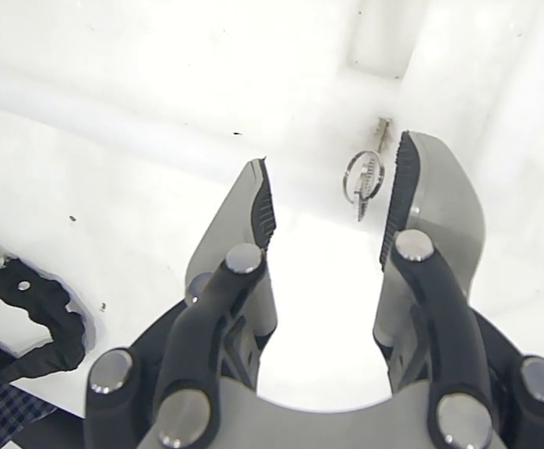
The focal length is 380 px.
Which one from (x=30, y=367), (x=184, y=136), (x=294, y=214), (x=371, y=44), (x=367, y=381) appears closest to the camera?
(x=371, y=44)

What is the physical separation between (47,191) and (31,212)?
0.104 feet

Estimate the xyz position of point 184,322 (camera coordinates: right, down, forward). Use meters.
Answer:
(-0.018, 0.019, 0.082)

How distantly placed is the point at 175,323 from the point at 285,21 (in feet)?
0.344

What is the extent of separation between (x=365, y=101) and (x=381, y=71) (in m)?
0.013

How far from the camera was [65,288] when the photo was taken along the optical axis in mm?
341

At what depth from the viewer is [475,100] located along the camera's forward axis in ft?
0.372

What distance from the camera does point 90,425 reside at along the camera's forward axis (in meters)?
0.076

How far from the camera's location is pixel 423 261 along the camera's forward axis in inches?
3.19

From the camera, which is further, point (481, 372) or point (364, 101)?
point (364, 101)

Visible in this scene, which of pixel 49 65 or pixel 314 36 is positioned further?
pixel 49 65

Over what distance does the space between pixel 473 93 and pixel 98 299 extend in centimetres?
31.8

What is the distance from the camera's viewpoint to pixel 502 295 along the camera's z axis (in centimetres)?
19.3

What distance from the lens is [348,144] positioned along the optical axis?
0.467ft

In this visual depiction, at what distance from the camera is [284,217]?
0.718ft

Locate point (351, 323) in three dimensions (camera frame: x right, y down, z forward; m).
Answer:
(0.050, 0.064, 0.247)

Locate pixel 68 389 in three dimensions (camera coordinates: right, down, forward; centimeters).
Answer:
(-21.3, 17.1, 44.9)

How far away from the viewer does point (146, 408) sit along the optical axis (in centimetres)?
7.8

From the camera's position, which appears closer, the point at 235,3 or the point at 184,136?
the point at 235,3

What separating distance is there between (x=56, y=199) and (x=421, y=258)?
27.3cm

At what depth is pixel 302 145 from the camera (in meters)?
0.150

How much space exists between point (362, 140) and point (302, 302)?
0.140 m

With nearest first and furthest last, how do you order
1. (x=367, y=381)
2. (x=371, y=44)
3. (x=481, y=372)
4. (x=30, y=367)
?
(x=481, y=372), (x=371, y=44), (x=367, y=381), (x=30, y=367)
